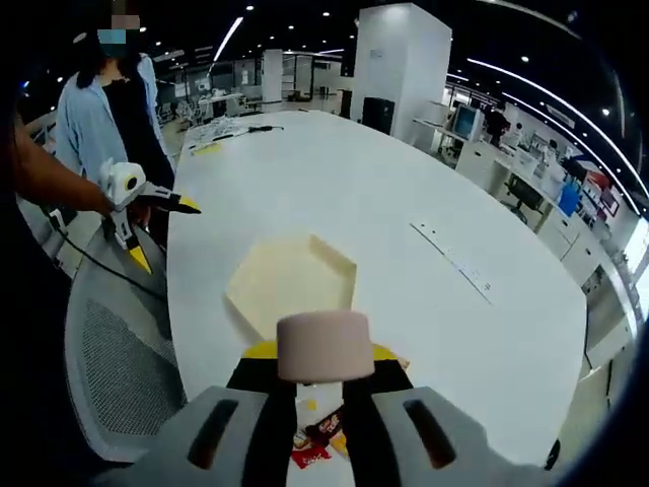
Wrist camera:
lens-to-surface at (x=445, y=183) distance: 74.3 cm.
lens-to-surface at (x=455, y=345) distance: 28.9 cm.
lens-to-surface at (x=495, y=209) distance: 65.1 cm.
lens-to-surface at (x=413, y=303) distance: 35.1 cm.
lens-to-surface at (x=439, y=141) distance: 301.9 cm.
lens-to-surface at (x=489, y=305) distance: 34.3 cm.
